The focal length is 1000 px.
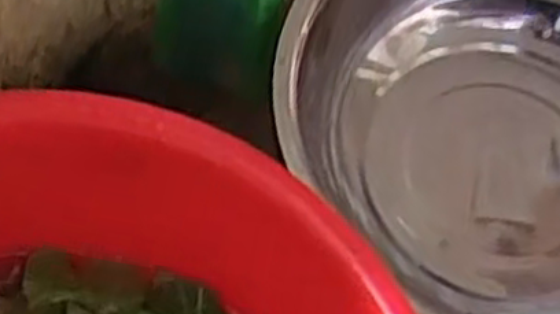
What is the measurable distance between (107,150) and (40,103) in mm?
41

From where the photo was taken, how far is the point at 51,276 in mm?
577

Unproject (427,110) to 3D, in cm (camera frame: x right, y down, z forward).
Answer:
(11.0, -3.6, 76.8)

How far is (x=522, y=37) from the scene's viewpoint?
0.733 meters

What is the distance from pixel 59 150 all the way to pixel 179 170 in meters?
0.062

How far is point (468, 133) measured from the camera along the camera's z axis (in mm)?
773

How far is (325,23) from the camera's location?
707 mm

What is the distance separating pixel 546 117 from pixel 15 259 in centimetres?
42.4

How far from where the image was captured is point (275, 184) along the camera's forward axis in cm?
47.0

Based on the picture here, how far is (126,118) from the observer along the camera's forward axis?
0.484 metres

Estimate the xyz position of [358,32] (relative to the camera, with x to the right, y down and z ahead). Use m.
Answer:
(0.056, -0.090, 0.725)

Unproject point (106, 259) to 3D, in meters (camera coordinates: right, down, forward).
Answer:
(-0.100, 0.059, 0.575)

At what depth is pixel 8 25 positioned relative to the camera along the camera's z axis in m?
0.632

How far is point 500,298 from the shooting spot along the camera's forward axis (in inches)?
27.64

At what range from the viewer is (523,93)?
789 mm
